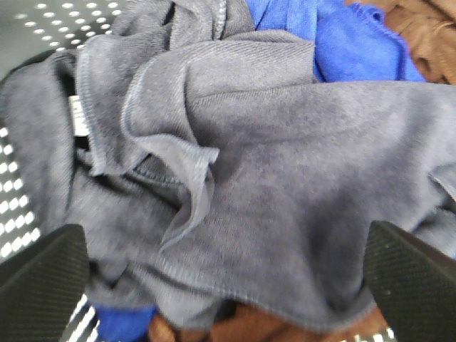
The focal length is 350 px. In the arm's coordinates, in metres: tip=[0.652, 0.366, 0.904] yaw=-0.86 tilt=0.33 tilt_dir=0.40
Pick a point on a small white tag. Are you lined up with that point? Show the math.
Small white tag: at (81, 130)
Where the gripper would land: (212, 210)
Offset right in the image ≈ -0.076 m
Offset up in the image ≈ 0.040 m
Image right, in the arm's axes = (cos(yaw), sin(yaw)) = (cos(-0.86), sin(-0.86)) = (0.652, -0.758)
Image up, in the arm's axes = (-sin(yaw), cos(yaw)) = (0.758, 0.652)
Move = offset right * image right + offset up * image up = -0.076 * (0.652, -0.758) + 0.040 * (0.758, 0.652) = (-0.019, 0.084) m
New position = tip + move = (0.652, 0.366) + (-0.019, 0.084) = (0.633, 0.450) m
Distance to move = sqrt((-0.019)^2 + 0.084^2) = 0.086 m
Lined up (within 0.02 m)? 0.086 >= 0.02, so no
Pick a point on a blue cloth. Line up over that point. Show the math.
Blue cloth: at (125, 325)
Where the gripper would land: (212, 210)
Offset right in the image ≈ -0.049 m
Offset up in the image ≈ -0.082 m
Image right, in the arm's axes = (cos(yaw), sin(yaw)) = (cos(-0.86), sin(-0.86)) = (0.652, -0.758)
Image up, in the arm's axes = (-sin(yaw), cos(yaw)) = (0.758, 0.652)
Move = offset right * image right + offset up * image up = -0.049 * (0.652, -0.758) + (-0.082) * (0.758, 0.652) = (-0.094, -0.016) m
New position = tip + move = (0.652, 0.366) + (-0.094, -0.016) = (0.558, 0.350) m
Distance to move = sqrt((-0.094)^2 + (-0.016)^2) = 0.095 m
Lined up to begin with (within 0.02 m)? 0.095 >= 0.02, so no
